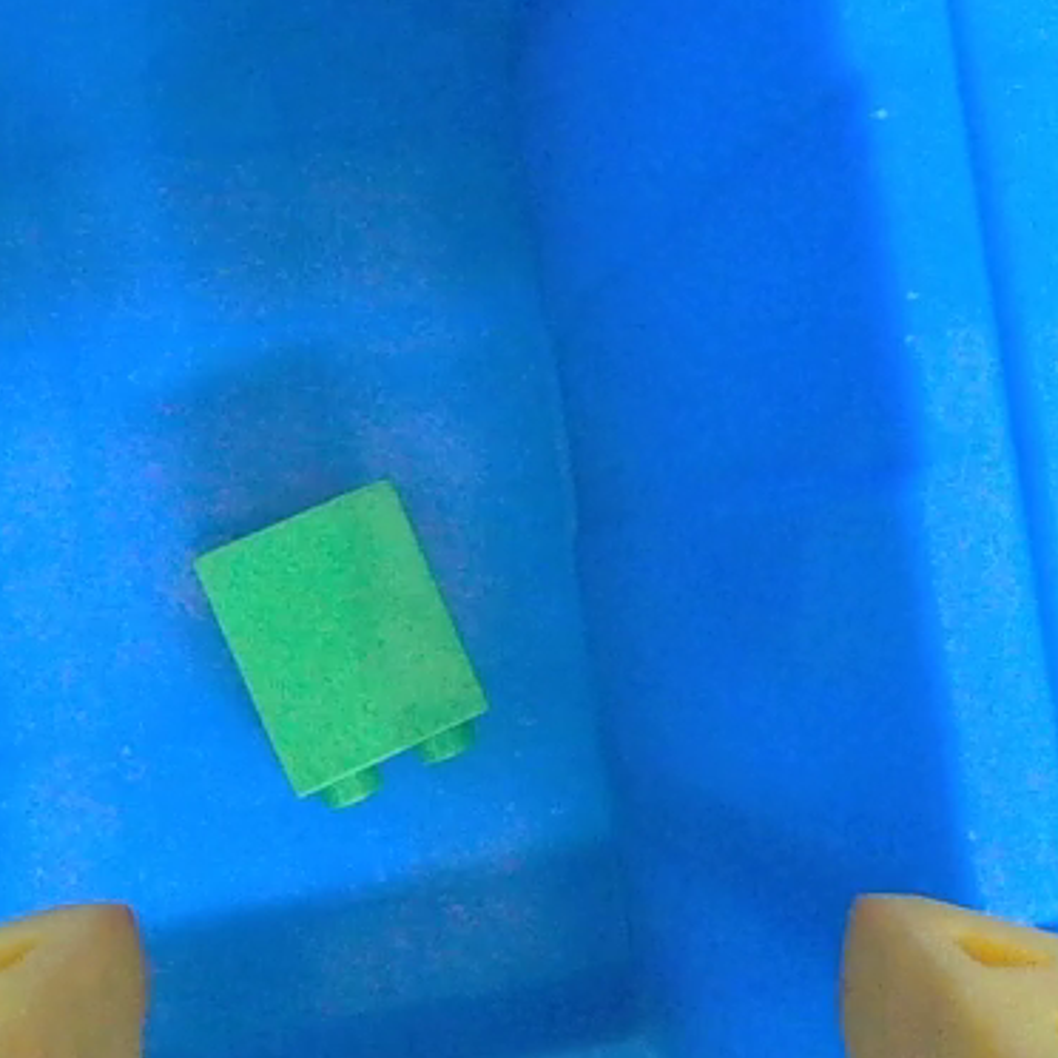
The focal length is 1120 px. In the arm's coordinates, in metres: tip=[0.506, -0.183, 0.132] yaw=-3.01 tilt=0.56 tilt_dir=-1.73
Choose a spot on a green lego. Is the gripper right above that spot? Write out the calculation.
Green lego: pixel (334, 618)
Spot straight below the gripper: (382, 793)
Gap right in the picture ≈ -0.010 m
Gap up in the picture ≈ 0.030 m
Picture right, in the arm's axes = (cos(yaw), sin(yaw)) = (cos(-3.01), sin(-3.01)) = (-0.991, -0.131)
Picture up, in the arm's axes = (-sin(yaw), cos(yaw)) = (0.131, -0.991)
Move = gap right × picture right + gap up × picture up = -0.010 × (-0.991, -0.131) + 0.030 × (0.131, -0.991) = (0.014, -0.028) m
Target = tip + move = (0.506, -0.183) + (0.014, -0.028) = (0.520, -0.211) m
Length of the move = √(0.014² + (-0.028)²) = 0.031 m
Lined up (within 0.02 m)? 0.031 ≥ 0.02, so no
